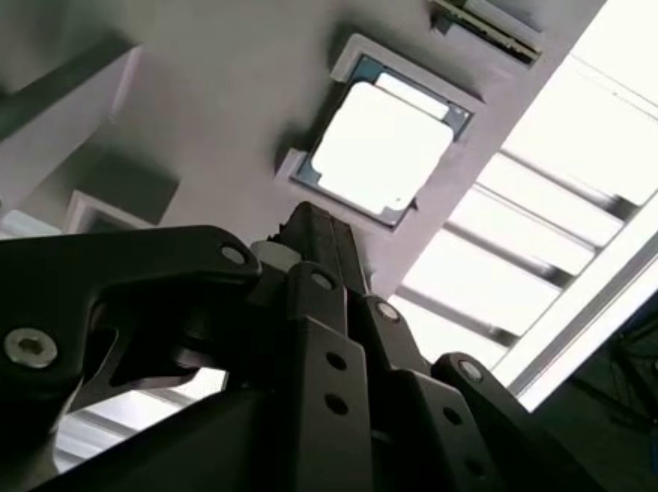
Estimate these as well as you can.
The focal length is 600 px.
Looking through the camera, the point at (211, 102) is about 23.5 cm away.
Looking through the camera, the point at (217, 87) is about 23.3 cm away.
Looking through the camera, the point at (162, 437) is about 7.1 cm away.
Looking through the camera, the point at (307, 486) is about 6.5 cm away.
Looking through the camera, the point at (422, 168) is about 23.3 cm away.
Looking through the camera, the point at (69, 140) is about 18.7 cm away.
